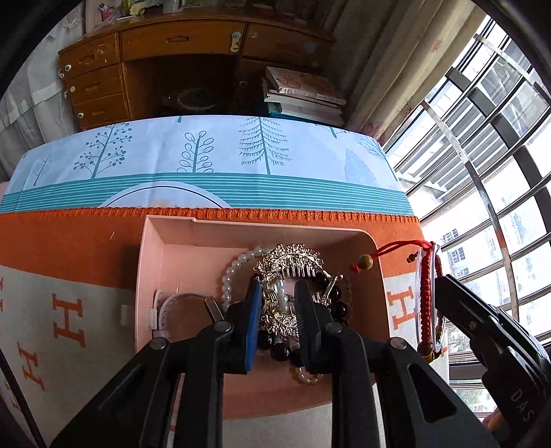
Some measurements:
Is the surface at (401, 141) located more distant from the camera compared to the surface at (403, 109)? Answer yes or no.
Yes
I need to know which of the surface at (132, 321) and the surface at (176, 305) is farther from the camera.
The surface at (176, 305)
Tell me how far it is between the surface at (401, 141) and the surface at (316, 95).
Approximately 42.0 cm
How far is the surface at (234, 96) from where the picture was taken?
Approximately 77.1 cm
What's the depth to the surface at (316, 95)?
Approximately 54.9 cm
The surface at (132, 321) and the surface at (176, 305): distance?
Approximately 4.1 cm
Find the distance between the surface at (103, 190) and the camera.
Approximately 17.0 cm
